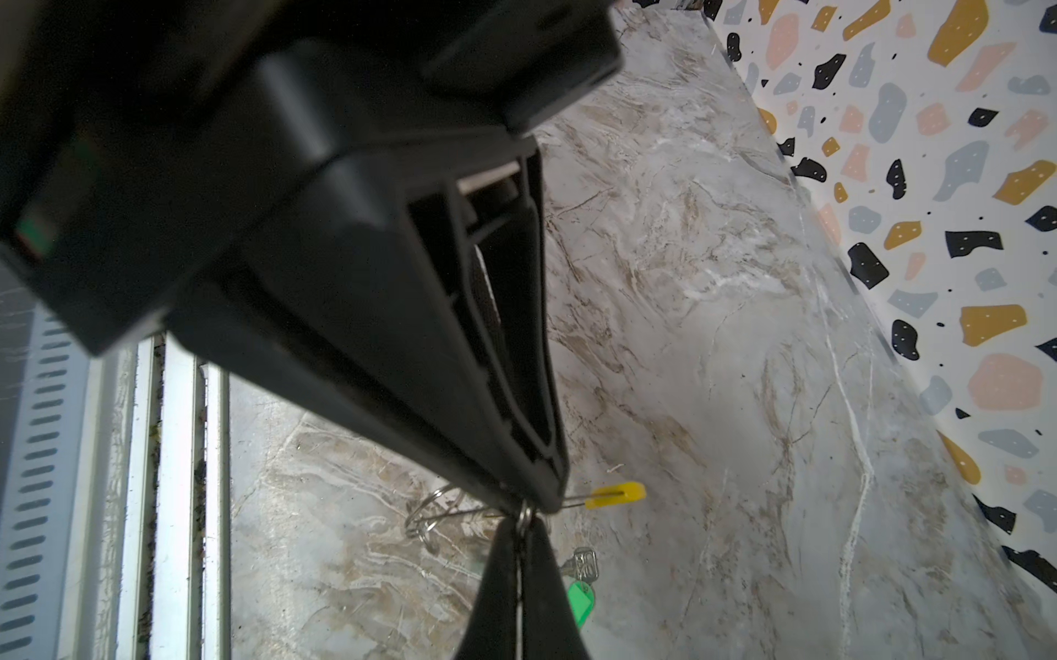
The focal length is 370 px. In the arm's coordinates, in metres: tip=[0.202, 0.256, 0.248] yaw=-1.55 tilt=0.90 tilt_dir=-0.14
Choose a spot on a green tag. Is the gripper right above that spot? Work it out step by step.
Green tag: pixel (581, 594)
Where the gripper would land: (460, 512)
Gap right in the image ≈ 0.100 m
Gap up in the image ≈ -0.057 m
Image right, in the arm's axes = (cos(yaw), sin(yaw)) = (cos(-1.55), sin(-1.55)) = (0.021, -1.000)
Image up, in the arm's axes = (-sin(yaw), cos(yaw)) = (1.000, 0.021)
Move = gap right × image right + gap up × image up = 0.100 × (0.021, -1.000) + (-0.057) × (1.000, 0.021) = (-0.055, -0.101) m
New position = tip + move = (0.202, 0.256) + (-0.055, -0.101) = (0.147, 0.155) m
Distance to move = √((-0.055)² + (-0.101)²) = 0.115 m
Lined up (within 0.02 m)? 0.115 ≥ 0.02, so no
